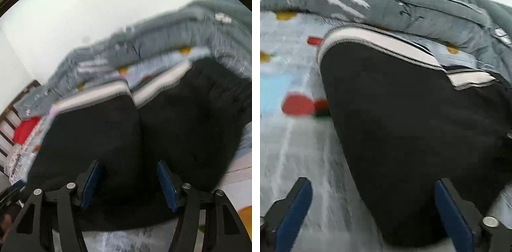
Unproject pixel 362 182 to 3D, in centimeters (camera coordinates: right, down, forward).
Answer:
(-1.9, 4.6, 16.2)

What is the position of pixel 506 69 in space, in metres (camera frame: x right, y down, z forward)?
(0.413, -0.193, 0.596)

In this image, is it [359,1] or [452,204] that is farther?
[359,1]

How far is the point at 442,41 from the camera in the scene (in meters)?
0.577

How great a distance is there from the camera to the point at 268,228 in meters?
0.064

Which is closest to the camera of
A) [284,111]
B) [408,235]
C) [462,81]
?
[408,235]

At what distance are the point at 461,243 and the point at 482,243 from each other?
11 millimetres

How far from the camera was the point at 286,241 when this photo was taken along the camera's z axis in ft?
0.223

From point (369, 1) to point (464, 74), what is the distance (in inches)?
11.79

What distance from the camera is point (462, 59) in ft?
1.877

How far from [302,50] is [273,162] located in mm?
266

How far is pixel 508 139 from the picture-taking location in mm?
220

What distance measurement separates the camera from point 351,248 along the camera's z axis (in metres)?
0.138

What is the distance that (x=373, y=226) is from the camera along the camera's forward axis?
6.14 inches

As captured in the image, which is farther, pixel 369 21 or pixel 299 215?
pixel 369 21

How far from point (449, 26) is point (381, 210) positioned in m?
0.552

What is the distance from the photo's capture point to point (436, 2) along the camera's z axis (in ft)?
1.612

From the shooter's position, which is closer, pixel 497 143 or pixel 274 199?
pixel 274 199

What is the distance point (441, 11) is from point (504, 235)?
58.7cm

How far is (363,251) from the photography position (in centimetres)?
13.9

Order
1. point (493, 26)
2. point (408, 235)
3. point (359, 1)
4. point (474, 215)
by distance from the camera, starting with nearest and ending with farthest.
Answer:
1. point (474, 215)
2. point (408, 235)
3. point (359, 1)
4. point (493, 26)

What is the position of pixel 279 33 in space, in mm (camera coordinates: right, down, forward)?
(-241, -215, 392)

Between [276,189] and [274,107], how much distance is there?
0.110 m
